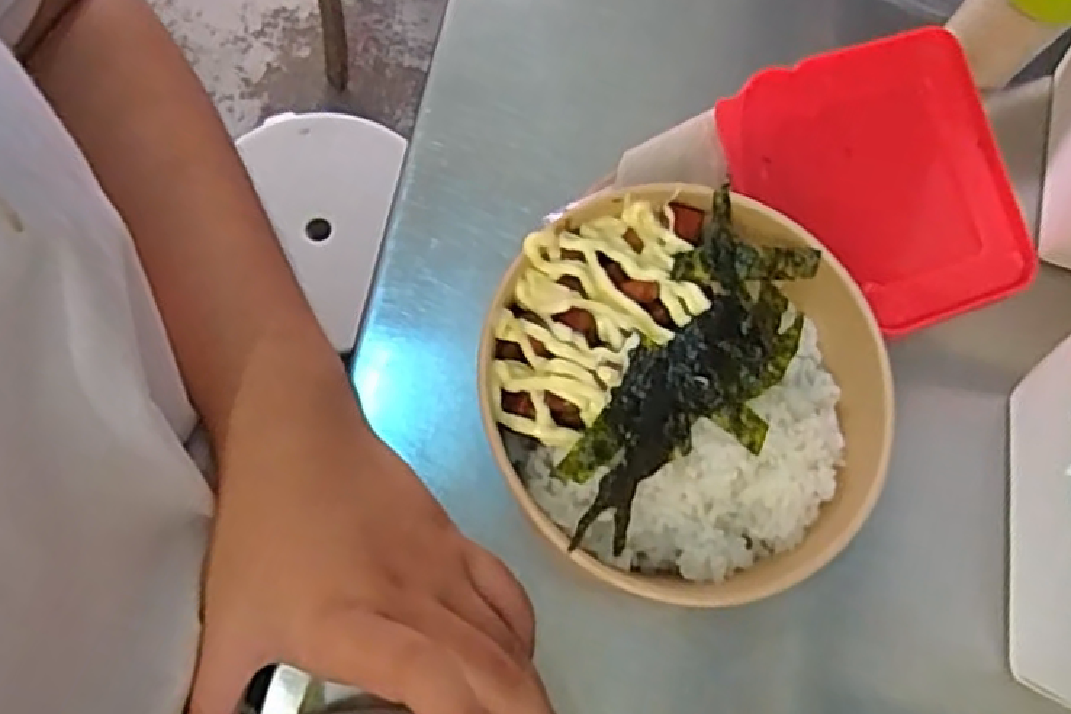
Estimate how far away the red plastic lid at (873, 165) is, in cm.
38.6
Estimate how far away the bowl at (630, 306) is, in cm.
32.4
